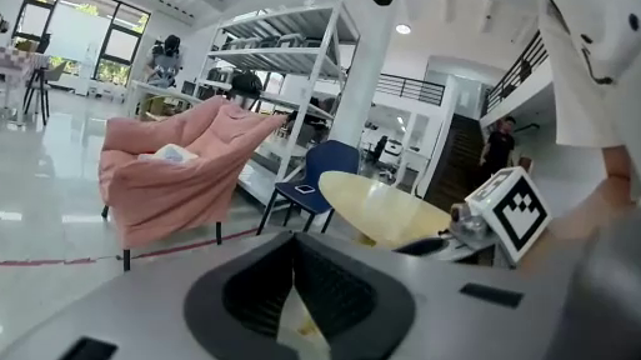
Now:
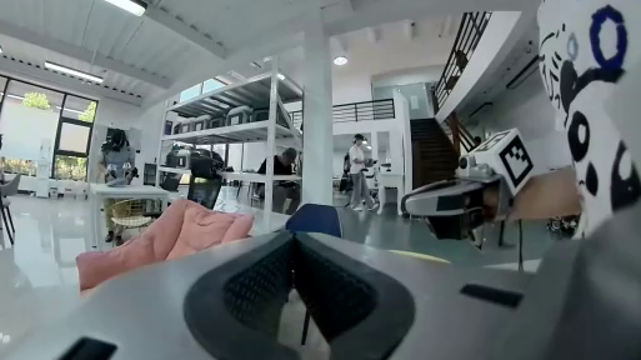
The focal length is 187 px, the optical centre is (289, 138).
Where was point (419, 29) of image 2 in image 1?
[493, 25]
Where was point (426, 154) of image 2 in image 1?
[458, 151]
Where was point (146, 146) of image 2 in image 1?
[190, 64]
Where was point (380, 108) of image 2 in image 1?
[428, 91]
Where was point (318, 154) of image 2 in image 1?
[356, 99]
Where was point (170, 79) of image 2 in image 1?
[227, 2]
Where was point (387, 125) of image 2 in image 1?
[430, 111]
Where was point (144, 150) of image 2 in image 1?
[186, 68]
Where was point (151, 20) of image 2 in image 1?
out of view
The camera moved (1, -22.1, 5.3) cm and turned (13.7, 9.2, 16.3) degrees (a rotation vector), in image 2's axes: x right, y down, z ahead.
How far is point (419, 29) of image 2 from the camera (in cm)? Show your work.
Match in image 1: (493, 25)
Lens distortion: too large to triangulate
Depth by eye ≈ 544.3 cm
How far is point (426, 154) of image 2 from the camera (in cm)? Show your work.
Match in image 1: (458, 151)
Lens distortion: too large to triangulate
Depth by eye ≈ 410.0 cm
